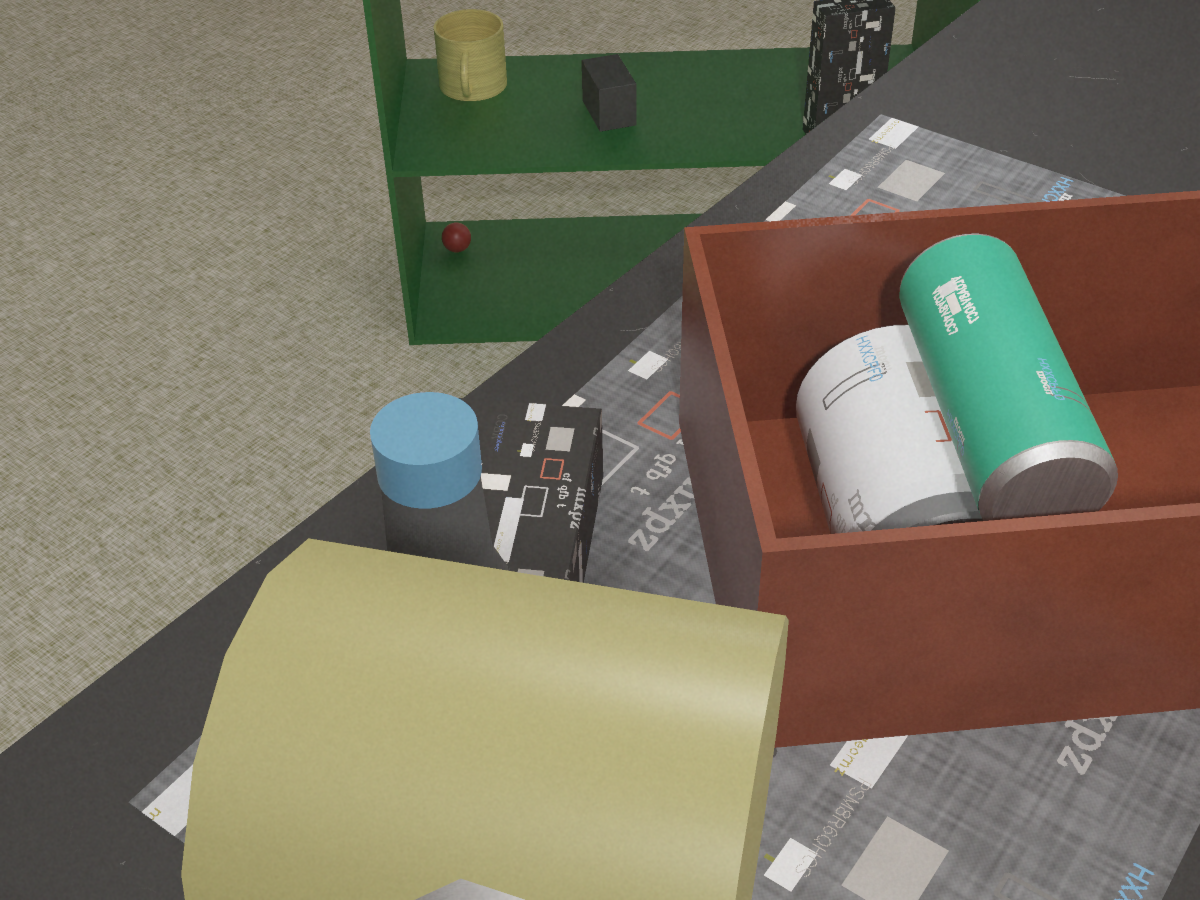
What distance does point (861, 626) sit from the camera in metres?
0.566

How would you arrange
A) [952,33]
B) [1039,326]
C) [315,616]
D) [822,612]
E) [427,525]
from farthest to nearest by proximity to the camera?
1. [952,33]
2. [1039,326]
3. [822,612]
4. [427,525]
5. [315,616]

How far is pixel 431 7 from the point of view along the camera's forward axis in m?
2.737

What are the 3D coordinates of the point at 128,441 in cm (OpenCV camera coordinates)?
(-60.0, -1.1, 190.5)

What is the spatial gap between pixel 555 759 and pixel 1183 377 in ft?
2.023

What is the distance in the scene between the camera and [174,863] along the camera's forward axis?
582 millimetres

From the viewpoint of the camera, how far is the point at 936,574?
1.802ft

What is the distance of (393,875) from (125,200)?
87.60 inches

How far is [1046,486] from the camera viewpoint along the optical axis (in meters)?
0.559

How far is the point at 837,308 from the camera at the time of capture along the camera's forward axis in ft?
2.327

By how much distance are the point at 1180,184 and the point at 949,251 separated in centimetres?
35.2

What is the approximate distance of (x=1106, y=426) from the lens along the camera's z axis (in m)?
0.747

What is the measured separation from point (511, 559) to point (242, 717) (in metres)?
0.390

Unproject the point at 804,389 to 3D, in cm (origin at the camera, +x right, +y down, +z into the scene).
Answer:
(9.4, -2.8, 68.8)

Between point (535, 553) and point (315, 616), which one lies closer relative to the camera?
point (315, 616)

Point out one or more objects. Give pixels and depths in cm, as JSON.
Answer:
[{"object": "can", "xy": [1004, 383], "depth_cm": 57.4}]

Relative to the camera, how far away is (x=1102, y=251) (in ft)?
2.301

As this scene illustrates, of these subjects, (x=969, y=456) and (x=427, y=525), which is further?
(x=969, y=456)
